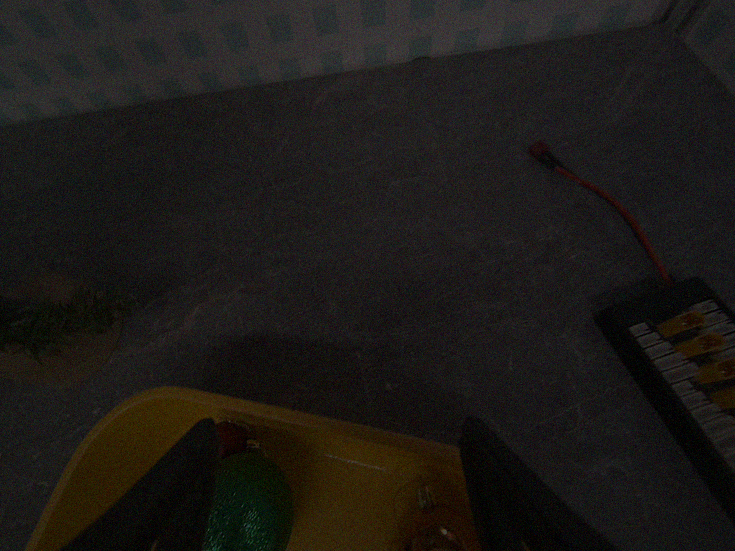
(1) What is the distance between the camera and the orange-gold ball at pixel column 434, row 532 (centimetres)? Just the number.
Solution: 15.9
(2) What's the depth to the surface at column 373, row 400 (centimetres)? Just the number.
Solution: 22.3
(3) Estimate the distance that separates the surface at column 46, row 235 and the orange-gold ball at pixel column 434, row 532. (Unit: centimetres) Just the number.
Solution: 45.0
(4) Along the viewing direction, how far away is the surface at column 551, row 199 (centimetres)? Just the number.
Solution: 28.6
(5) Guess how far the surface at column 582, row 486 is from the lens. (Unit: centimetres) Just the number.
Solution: 19.6
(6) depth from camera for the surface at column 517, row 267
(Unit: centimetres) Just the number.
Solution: 26.0
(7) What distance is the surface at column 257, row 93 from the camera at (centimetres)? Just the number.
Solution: 39.2
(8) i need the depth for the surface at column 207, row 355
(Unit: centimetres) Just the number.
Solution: 24.4
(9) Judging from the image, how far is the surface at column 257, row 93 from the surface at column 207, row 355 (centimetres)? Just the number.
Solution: 32.3
